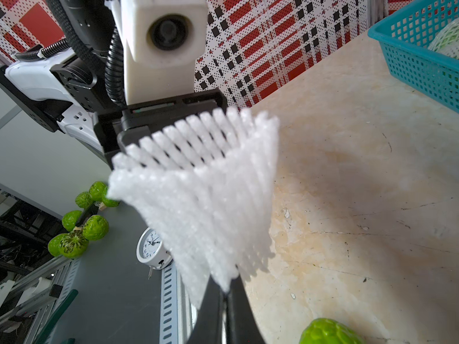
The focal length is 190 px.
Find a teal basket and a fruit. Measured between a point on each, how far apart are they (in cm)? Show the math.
Teal basket: at (411, 29), depth ≈ 40.5 cm
Fruit: at (95, 228), depth ≈ 59.9 cm
Offset across the image ≈ 90.7 cm
Depth offset = 59.9 - 40.5 = 19.4 cm
Total distance = √(offset across the image² + depth offset²) = √(90.7² + 19.4²) = 92.8 cm
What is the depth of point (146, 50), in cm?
8.6
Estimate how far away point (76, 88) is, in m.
0.227
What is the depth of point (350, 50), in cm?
58.2
